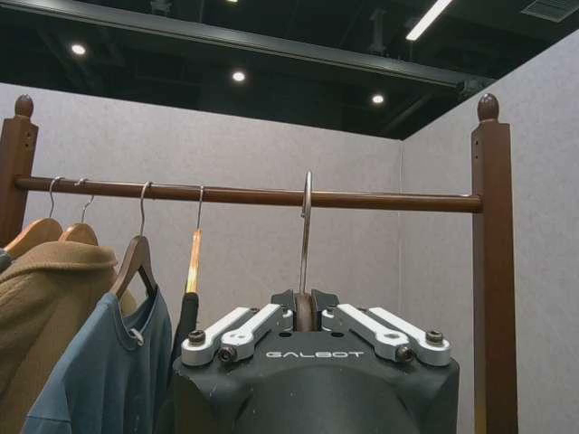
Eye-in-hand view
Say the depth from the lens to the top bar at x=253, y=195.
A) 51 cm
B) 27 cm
A
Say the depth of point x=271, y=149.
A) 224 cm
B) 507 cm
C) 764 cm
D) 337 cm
A
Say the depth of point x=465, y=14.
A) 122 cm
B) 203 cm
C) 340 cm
C
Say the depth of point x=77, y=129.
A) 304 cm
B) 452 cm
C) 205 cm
C
